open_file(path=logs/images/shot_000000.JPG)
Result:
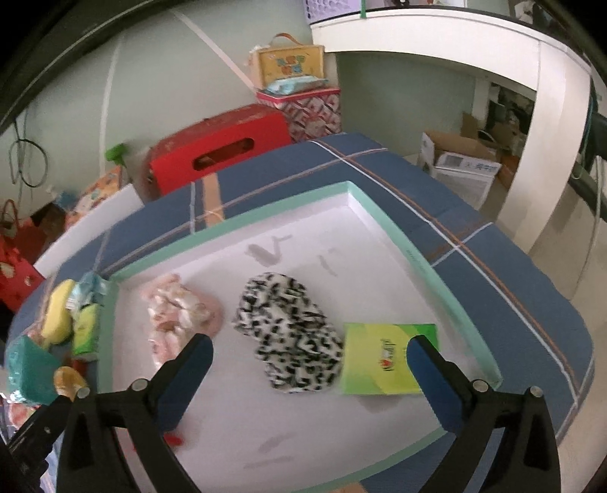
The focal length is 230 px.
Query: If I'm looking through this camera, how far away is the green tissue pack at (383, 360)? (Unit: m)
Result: 0.130 m
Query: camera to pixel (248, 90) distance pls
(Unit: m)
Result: 0.579 m
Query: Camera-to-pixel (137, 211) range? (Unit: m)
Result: 0.349 m
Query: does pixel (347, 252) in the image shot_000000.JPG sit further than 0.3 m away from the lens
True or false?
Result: false
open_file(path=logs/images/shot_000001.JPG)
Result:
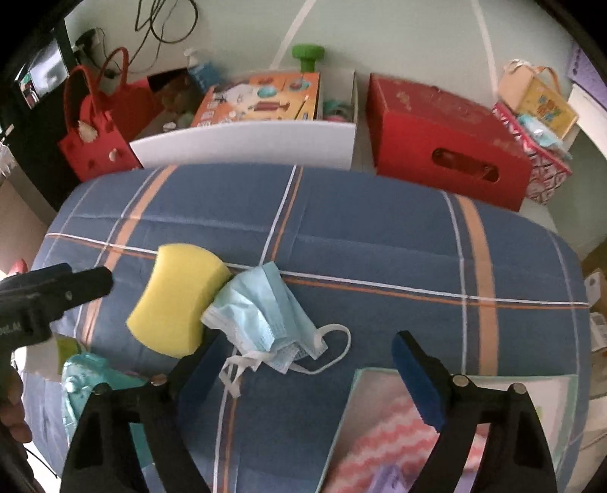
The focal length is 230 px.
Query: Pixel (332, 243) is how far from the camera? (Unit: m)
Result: 0.224 m
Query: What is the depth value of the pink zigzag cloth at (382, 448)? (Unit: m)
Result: 0.118 m
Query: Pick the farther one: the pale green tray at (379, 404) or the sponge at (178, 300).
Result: the sponge
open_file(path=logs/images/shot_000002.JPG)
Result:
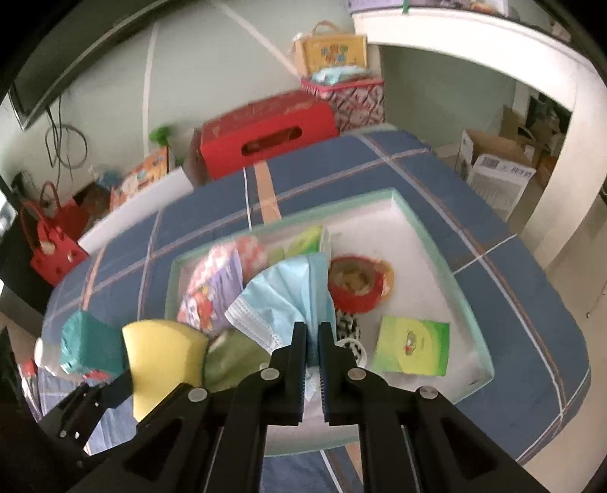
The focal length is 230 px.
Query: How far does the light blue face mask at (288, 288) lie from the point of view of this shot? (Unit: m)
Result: 0.125 m
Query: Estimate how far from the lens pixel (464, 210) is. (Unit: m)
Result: 0.256 m
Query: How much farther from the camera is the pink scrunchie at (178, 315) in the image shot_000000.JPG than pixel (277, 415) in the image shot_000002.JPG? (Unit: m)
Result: 0.098 m
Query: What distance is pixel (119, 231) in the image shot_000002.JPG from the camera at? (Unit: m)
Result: 0.452 m
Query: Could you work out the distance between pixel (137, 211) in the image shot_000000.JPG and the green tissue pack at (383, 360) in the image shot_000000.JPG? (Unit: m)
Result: 0.459 m
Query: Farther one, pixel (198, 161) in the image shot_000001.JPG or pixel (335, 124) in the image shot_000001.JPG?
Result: pixel (198, 161) in the image shot_000001.JPG
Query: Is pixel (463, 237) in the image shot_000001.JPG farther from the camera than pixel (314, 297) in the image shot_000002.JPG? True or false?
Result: true
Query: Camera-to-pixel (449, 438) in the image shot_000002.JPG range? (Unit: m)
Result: 0.048 m
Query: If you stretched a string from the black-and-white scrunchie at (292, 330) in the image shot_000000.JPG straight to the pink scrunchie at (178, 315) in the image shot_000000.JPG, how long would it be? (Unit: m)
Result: 0.096 m
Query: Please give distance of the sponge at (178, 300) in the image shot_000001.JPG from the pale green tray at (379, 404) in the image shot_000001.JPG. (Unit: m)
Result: 0.173 m
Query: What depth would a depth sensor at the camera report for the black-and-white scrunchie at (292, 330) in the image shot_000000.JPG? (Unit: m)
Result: 0.139 m
